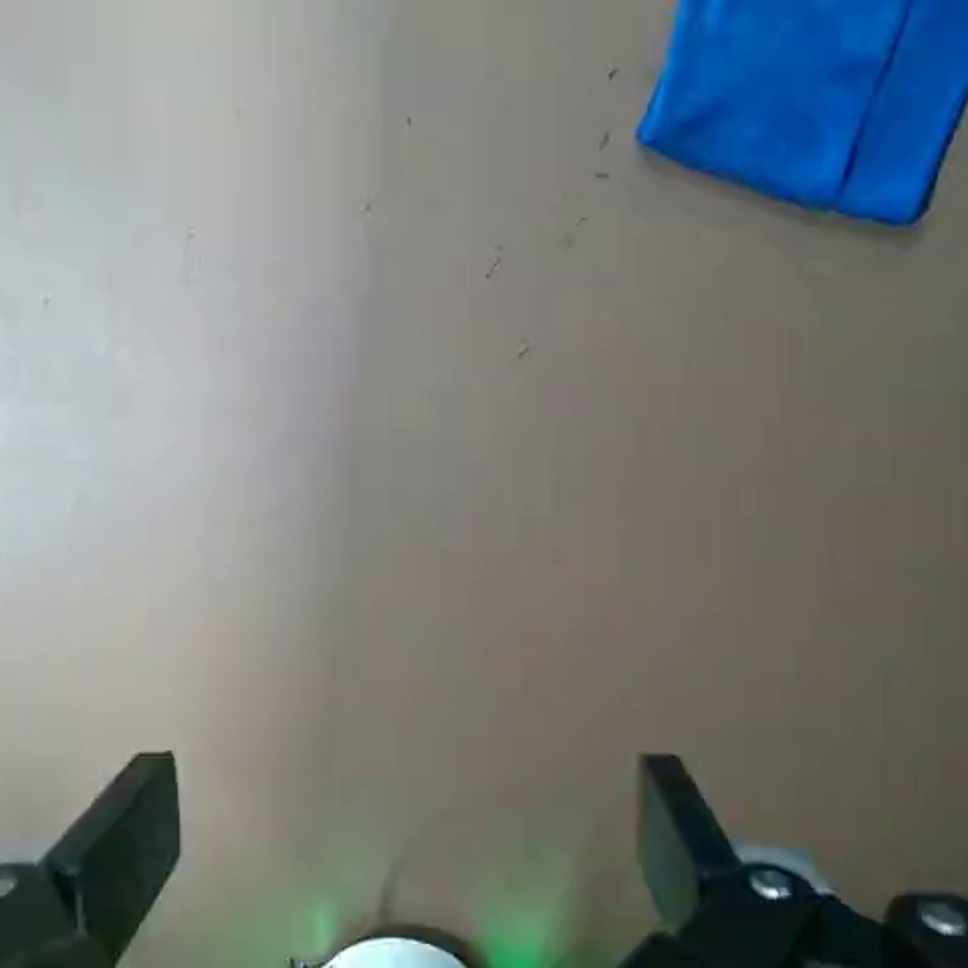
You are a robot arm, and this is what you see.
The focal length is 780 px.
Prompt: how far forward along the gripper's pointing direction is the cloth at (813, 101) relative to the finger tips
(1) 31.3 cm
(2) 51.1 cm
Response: (1)

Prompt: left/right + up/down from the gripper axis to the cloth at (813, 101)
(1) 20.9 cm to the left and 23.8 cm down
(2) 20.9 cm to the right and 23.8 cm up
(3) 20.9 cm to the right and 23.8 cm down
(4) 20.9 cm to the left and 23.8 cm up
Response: (2)

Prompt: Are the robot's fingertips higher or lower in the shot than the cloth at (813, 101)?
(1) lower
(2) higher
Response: (1)

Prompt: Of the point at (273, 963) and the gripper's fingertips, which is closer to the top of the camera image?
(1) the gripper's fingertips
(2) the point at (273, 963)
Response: (1)

